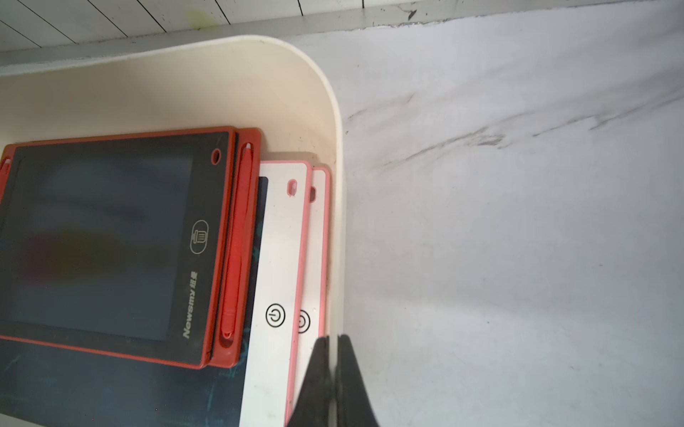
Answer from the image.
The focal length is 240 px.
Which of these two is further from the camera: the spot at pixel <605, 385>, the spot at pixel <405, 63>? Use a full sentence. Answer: Comparing how far the spot at pixel <605, 385> and the spot at pixel <405, 63> are from the camera, the farther is the spot at pixel <405, 63>.
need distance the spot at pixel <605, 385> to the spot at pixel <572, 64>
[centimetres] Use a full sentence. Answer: The straight-line distance between the spot at pixel <605, 385> and the spot at pixel <572, 64> is 17.5 cm.
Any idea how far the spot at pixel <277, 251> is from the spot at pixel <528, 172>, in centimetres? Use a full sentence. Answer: The distance from the spot at pixel <277, 251> to the spot at pixel <528, 172> is 16.0 cm.
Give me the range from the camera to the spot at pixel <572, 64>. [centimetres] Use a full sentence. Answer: The photo places the spot at pixel <572, 64> at a depth of 15.5 cm.
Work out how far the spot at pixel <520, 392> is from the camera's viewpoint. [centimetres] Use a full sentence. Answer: The z-distance from the camera to the spot at pixel <520, 392> is 12.6 cm.
